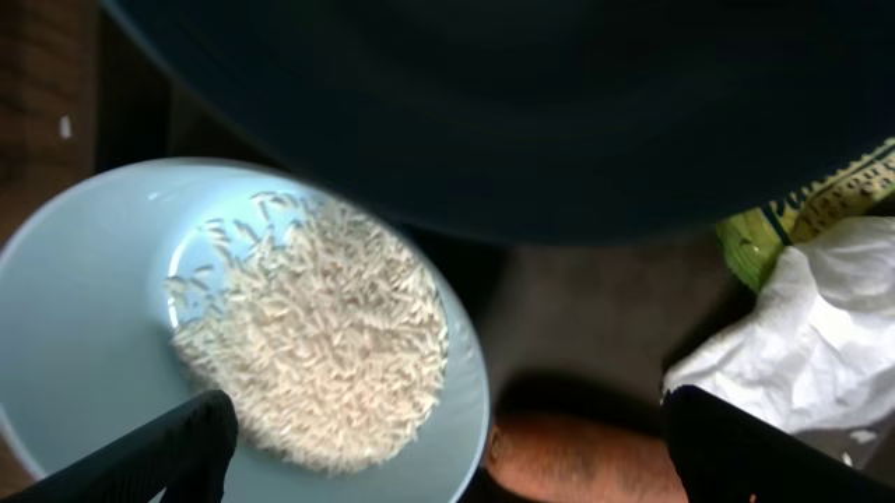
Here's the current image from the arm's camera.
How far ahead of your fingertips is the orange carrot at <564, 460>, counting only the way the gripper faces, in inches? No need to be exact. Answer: 1 in.
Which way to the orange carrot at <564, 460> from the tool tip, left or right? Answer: Hmm, right.
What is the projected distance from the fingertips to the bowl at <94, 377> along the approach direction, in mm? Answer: It's 29 mm.
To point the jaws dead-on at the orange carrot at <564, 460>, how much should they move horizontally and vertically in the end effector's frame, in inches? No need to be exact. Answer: It's 1 in to the right and 2 in down.
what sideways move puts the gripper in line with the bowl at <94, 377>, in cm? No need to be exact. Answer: 10 cm to the left, approximately.
